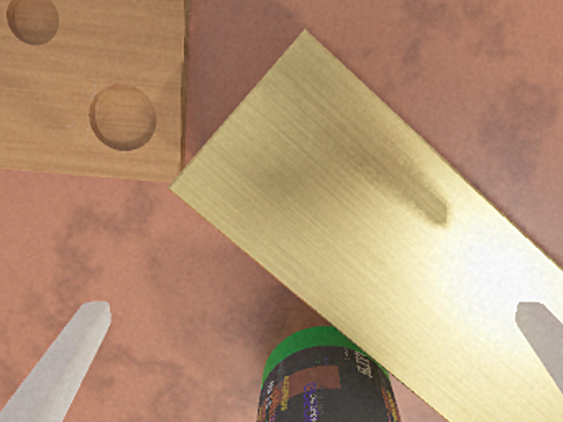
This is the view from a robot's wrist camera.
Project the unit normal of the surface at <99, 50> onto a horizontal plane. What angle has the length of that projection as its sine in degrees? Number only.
0
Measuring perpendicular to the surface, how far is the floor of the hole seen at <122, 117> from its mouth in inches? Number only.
0.2
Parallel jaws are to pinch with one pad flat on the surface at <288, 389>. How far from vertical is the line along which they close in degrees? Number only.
90
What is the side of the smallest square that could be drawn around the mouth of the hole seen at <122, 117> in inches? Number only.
1.0
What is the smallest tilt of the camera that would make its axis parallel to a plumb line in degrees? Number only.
18
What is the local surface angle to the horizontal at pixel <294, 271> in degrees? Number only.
0
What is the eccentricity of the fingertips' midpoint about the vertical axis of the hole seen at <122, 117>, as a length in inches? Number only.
3.2
